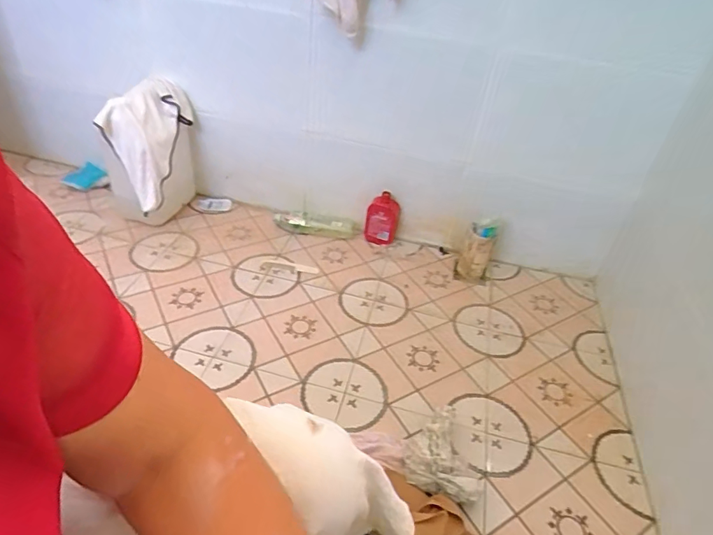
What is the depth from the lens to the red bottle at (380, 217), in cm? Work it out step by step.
Opposite edges: (388, 191), (376, 244)
Real size across the line of sight ≈ 16.1 cm
Size in pixels = √((388 − 376)² + (244 − 191)²) = 54 px
Focal length ≈ 460 px
Distance from the camera = focal length × real size / size in pixels = 460 × 16.1 / 54 = 137.1 cm
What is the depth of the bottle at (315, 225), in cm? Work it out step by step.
Opposite edges: (273, 220), (357, 229)
Real size across the line of sight ≈ 25.4 cm
Size in pixels = √((357 − 273)² + (229 − 220)²) = 84 px
Distance from the camera = focal length × real size / size in pixels = 460 × 25.4 / 84 = 139.1 cm
